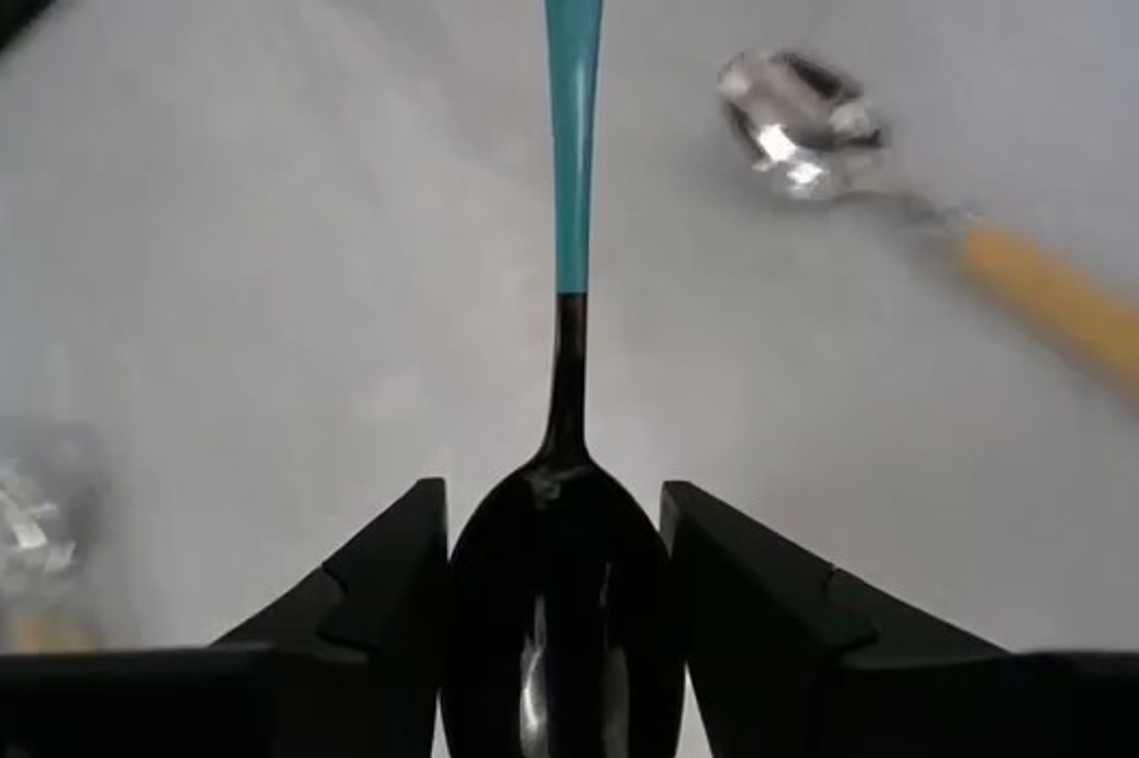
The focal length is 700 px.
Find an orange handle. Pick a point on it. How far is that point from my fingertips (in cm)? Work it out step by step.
Where the fingertips would meet: at (556, 514), depth: about 11.0 cm
Orange handle: at (1118, 333), depth: about 21.0 cm
Forward = object depth - fingertip depth = 21.0 - 11.0 = 10.0 cm
Right of the fingertips: about 18.1 cm
Down from the fingertips: about -3.7 cm
Total distance = sqrt(forward^2 + right^2 + down^2) = sqrt(10.0^2 + 18.1^2 + (-3.7)^2) = 21.0 cm
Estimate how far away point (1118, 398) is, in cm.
20.8
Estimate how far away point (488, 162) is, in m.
0.316
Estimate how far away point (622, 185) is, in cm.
28.7
